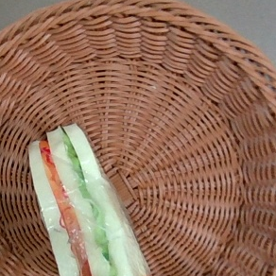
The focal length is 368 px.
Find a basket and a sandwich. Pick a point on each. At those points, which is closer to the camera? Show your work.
Basket: at (229, 123), depth: about 29.6 cm
Sandwich: at (87, 231), depth: about 23.8 cm
Comparison: 23.8 < 29.6
Answer: sandwich
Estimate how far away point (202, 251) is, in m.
0.319
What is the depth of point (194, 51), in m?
0.261
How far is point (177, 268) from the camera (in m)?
0.324
